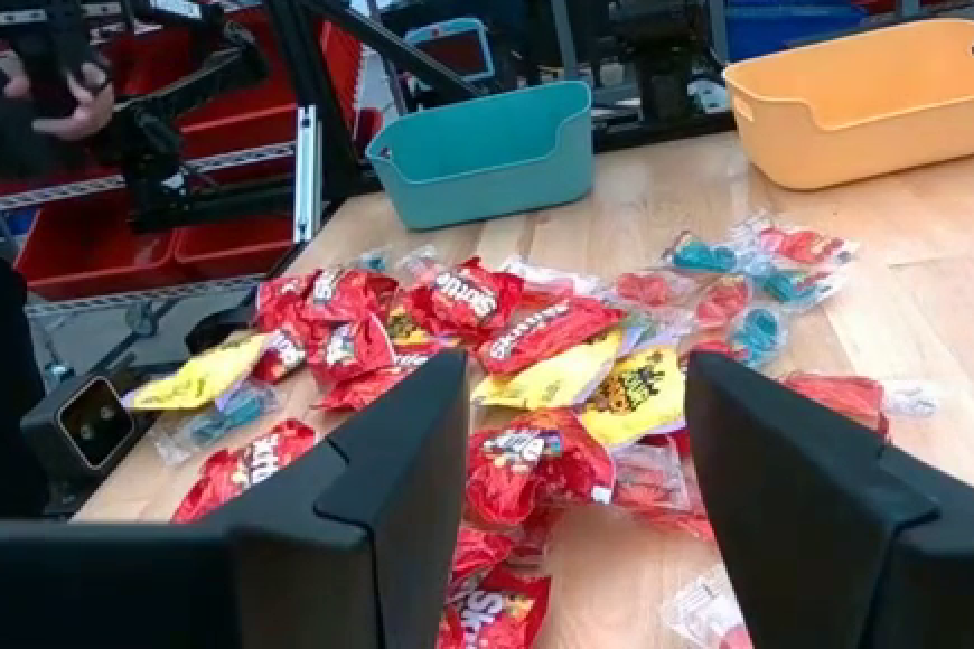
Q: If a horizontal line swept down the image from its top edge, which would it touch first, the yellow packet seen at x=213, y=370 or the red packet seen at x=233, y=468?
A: the yellow packet
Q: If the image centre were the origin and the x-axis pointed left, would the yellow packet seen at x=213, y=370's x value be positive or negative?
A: positive
